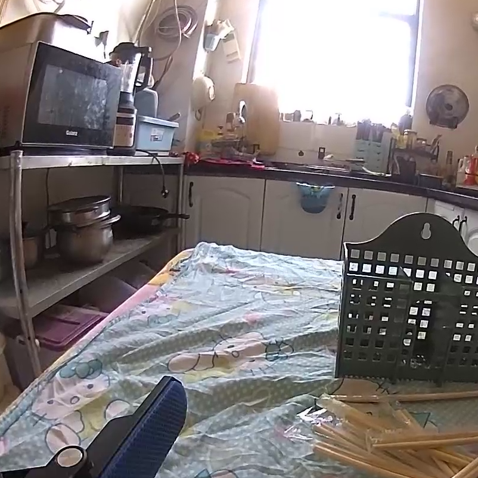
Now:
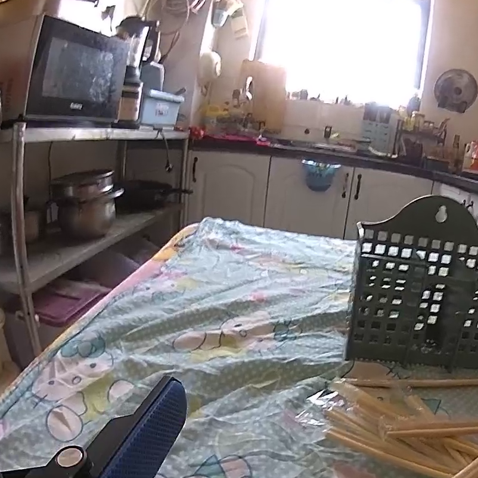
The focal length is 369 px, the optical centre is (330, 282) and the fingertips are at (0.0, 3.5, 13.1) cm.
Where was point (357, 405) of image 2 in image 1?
[346, 420]
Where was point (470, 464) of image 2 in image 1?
[457, 474]
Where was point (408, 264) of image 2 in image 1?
[394, 281]
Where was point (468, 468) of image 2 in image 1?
out of view
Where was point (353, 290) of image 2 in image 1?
[340, 309]
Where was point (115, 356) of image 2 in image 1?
[112, 377]
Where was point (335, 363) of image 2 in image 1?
[325, 380]
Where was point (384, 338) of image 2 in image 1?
[373, 355]
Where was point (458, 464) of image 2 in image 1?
[445, 475]
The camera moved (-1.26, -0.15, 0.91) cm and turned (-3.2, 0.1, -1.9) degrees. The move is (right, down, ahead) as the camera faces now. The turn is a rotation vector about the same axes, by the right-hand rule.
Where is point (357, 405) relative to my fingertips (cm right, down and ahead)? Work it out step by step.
In image 1: (346, 420)
Lens distortion: small
Without the rotation = (346, 420) rotated by (3.2, -0.1, 1.9) degrees = (341, 397)
Disparity in x = 341 − 357 = -16 px
Pixels from centre = 341 − 330 = 11 px
Depth = (focal length × move right − pixels from centre × move ahead) / disparity = (369 × (-1.26) − 11 × 0.91) / (-16) = (-464.94 − 10.01) / (-16) = -474.95 / (-16) = 29.7 cm
Right of the camera ≈ 2.2 cm
Down from the camera ≈ 10.3 cm
From the fingertips = (right, down, depth) − fingertips = (2.2, 10.3, 29.7) − (0.0, 3.5, 13.1) = (2.2, 6.8, 16.6) cm
Between the fingers? no
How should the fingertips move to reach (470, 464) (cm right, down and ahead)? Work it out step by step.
In image 1: (457, 474)
Lens distortion: too large to triangulate
Depth ≈ 20.9 cm
Right of the camera ≈ 9.2 cm
Down from the camera ≈ 12.0 cm
From the fingertips = (right, down, depth) − fingertips = (9.2, 12.0, 20.9) − (0.0, 3.5, 13.1) = (9.2, 8.5, 7.8) cm
Between the fingers? no
